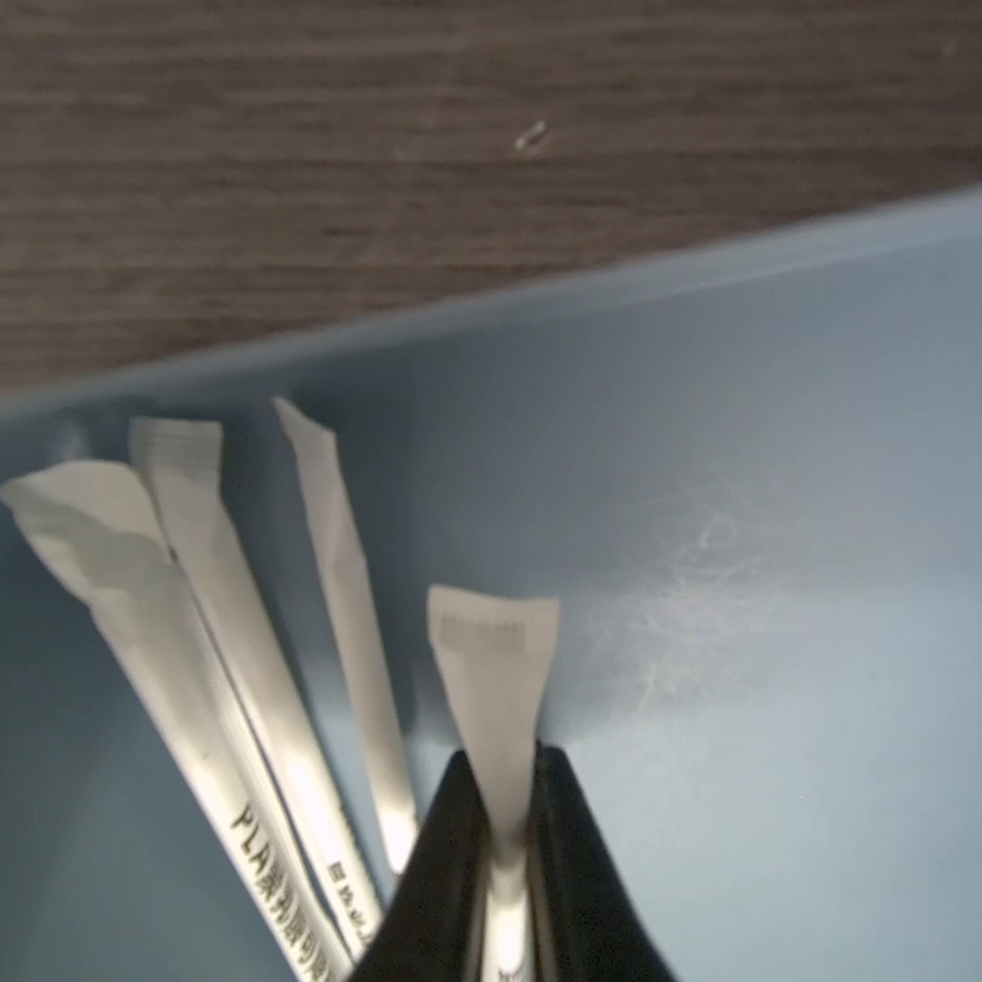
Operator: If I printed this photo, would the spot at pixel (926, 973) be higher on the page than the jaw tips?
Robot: no
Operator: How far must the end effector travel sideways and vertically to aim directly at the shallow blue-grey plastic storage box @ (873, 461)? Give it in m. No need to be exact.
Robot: 0.05 right, then 0.06 up
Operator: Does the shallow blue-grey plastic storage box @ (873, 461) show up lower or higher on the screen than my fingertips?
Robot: higher
